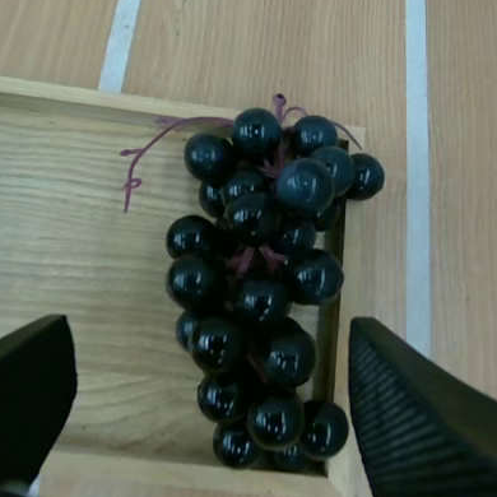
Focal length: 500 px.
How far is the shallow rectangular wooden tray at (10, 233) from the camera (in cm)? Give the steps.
Physical size ≈ 15.9 cm
Edge pixels: (92, 480), (147, 99)
Apparent size = √((147 - 92)² + (480 - 99)²) = 385 px
Depth = focal length · physical size / apparent size = 500 · 15.9 / 385 = 20.6 cm
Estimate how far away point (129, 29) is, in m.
0.267
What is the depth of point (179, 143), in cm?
24.1
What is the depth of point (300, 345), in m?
0.171
